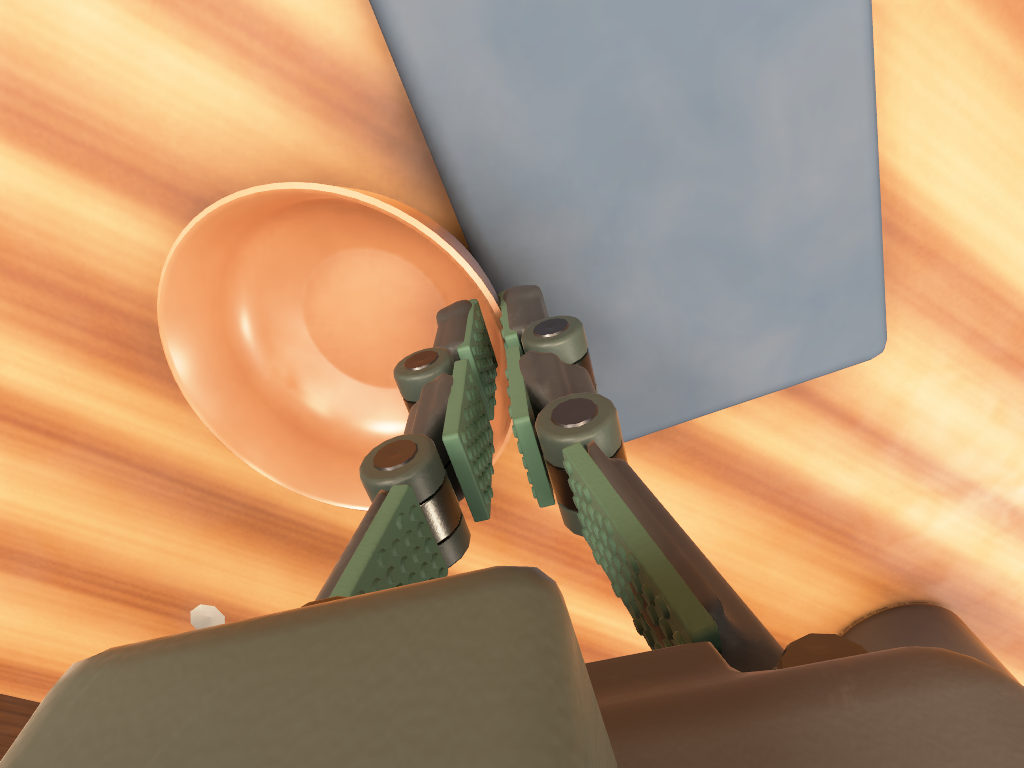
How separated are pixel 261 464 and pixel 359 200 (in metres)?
0.11

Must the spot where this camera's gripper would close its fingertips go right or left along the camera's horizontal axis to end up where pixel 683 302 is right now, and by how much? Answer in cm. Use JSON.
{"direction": "right", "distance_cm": 6.6}

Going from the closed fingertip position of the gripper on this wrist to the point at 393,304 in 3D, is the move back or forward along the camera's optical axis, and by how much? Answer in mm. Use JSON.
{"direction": "forward", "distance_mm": 47}

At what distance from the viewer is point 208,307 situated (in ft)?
0.67

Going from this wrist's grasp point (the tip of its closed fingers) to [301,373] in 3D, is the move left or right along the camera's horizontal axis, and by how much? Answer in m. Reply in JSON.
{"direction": "left", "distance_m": 0.079}

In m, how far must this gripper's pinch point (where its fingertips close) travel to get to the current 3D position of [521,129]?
0.07

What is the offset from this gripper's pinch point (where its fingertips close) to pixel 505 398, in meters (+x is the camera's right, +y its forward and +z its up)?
(0.002, 0.024, -0.013)

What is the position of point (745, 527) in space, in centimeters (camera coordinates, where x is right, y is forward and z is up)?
(12.1, 30.7, -7.4)

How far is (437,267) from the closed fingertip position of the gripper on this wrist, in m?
0.05

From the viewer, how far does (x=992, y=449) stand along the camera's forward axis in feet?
0.97

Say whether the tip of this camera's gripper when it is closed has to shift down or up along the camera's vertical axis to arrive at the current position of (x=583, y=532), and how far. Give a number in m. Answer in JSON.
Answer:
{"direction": "down", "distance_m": 0.036}

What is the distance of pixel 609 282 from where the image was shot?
20.8 cm

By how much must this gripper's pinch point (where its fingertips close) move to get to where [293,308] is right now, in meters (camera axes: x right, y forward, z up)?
(-0.079, 0.052, 0.021)

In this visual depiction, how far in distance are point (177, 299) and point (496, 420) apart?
0.362 ft

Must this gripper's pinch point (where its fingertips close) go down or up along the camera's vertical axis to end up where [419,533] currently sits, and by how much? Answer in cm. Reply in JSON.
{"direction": "down", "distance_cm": 3.6}

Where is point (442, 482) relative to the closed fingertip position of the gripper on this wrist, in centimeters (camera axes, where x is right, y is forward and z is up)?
(-1.0, -5.5, -2.7)

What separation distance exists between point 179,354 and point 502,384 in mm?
109

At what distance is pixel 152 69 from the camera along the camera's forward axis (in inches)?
7.53

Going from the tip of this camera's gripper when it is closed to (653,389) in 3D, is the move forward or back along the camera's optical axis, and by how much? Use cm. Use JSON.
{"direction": "forward", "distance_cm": 5.8}

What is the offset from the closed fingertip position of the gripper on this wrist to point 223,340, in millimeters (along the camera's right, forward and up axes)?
(-101, 43, 8)
